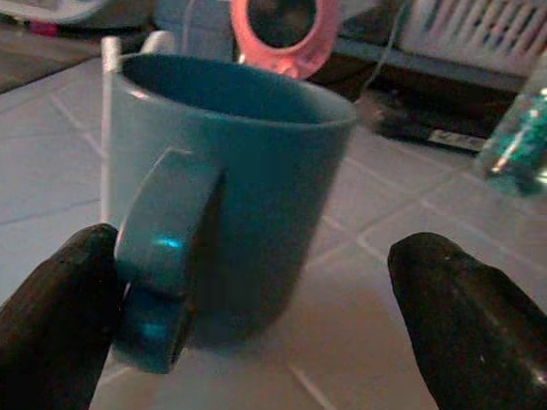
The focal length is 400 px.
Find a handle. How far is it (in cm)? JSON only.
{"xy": [165, 231], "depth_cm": 8.0}
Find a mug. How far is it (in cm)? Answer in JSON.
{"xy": [225, 151], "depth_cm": 10.0}
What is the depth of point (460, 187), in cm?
37.4
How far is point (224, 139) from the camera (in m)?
0.10
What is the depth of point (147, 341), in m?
0.08
